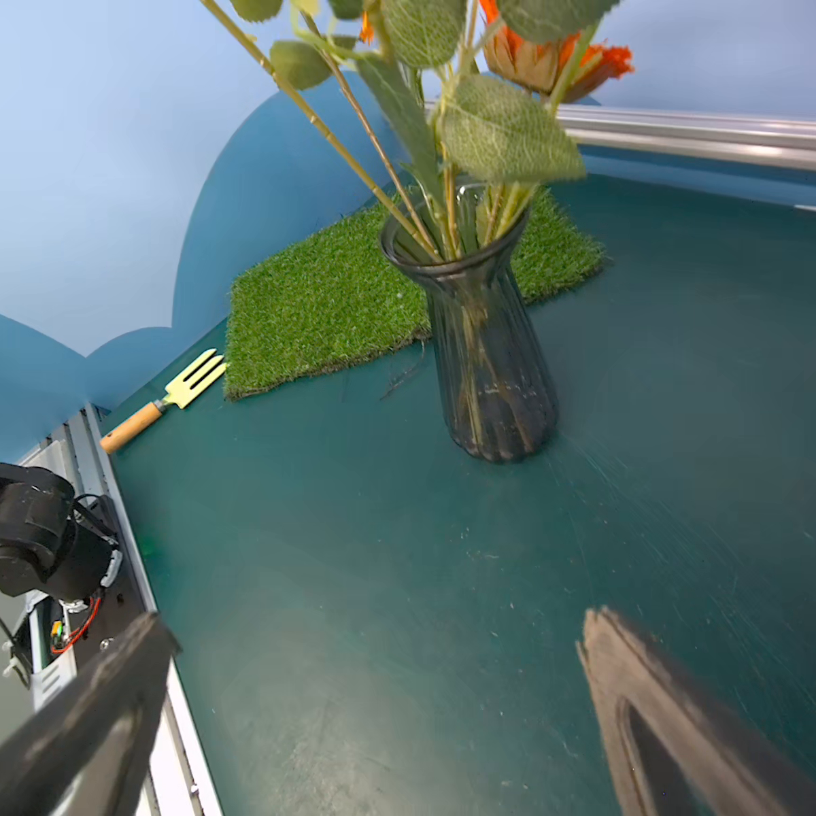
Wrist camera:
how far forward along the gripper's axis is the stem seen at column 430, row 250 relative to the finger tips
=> 26.3 cm.
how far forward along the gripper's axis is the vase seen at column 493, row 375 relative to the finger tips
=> 26.4 cm.
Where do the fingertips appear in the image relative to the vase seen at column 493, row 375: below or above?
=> Below.
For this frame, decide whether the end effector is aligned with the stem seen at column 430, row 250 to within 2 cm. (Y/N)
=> N
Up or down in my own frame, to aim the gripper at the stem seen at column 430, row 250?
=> Up.
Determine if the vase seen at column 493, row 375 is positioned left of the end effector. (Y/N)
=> N
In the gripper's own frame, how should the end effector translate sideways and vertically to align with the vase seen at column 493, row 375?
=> Right 9.6 cm, down 6.1 cm.
